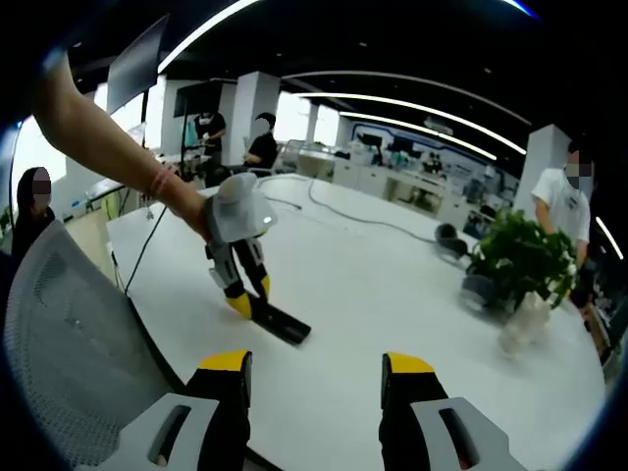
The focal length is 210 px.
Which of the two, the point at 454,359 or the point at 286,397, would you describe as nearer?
the point at 286,397

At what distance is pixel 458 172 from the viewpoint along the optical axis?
3521mm

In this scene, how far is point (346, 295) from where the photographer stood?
395 mm

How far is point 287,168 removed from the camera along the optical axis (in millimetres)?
2317

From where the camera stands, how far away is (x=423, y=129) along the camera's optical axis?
3.507 metres

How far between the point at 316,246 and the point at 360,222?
26.8cm

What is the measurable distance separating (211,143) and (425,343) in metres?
2.324

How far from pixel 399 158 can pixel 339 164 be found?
214.2cm

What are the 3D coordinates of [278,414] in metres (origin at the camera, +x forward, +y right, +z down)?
(0.188, -0.044, 0.195)

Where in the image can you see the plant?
(520,257)

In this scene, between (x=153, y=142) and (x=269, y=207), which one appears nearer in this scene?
(x=269, y=207)

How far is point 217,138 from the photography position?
5.820ft

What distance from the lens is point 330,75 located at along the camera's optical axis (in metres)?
2.476

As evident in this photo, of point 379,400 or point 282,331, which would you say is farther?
point 282,331

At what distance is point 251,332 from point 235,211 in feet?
0.603

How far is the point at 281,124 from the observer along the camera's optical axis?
345.9cm

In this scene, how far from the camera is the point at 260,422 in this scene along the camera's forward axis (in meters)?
0.174

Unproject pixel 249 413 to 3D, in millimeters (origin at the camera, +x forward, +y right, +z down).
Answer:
(181, -78, 192)
